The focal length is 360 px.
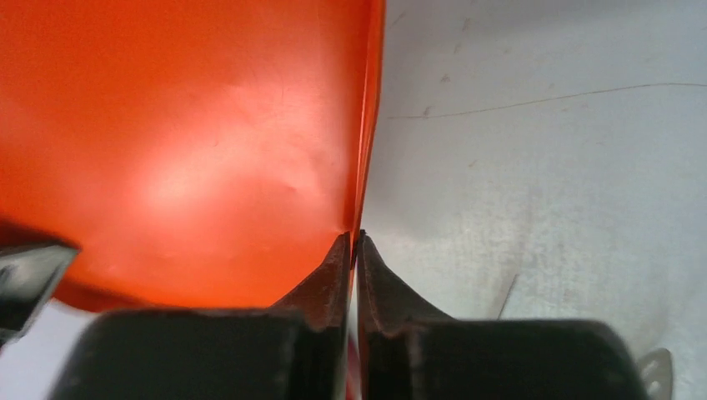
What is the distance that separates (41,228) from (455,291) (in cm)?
26.2

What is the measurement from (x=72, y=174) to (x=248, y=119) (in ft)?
0.356

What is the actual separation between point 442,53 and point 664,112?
94mm

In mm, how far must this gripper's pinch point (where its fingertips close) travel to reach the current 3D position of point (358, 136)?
47

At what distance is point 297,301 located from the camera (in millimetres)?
82

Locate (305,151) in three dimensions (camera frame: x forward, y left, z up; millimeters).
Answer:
(171, 24, 23)

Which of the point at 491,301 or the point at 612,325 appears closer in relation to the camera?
the point at 612,325

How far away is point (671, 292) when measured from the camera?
0.162m

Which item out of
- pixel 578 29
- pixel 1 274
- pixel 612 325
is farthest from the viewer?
pixel 1 274

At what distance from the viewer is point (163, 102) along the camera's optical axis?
17.0 centimetres

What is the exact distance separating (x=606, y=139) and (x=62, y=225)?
11.31 inches

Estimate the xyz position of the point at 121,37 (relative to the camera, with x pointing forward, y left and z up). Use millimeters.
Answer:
(158, 105, 72)

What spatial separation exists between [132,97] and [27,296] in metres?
0.161

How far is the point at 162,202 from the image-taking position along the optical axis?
0.198m

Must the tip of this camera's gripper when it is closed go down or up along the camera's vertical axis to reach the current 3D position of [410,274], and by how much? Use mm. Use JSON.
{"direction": "down", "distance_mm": 39}

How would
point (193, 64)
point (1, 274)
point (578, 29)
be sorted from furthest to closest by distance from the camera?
point (1, 274) > point (193, 64) > point (578, 29)

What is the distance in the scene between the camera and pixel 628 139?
0.477 feet

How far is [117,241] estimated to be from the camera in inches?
8.38

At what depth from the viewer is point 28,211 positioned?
20.4 centimetres

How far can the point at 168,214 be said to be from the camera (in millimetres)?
202

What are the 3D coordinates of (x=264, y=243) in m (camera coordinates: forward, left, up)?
(0.200, 0.051, -0.024)

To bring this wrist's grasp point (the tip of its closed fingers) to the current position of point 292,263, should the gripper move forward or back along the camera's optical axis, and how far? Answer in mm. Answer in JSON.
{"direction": "forward", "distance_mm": 52}

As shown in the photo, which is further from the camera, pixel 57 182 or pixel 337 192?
pixel 57 182

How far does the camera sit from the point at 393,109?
21.0cm

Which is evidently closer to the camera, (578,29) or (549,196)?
(578,29)

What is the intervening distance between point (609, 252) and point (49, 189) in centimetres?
29.5

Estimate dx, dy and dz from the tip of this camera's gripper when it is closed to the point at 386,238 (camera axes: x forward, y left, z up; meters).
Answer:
(0.118, -0.024, -0.012)
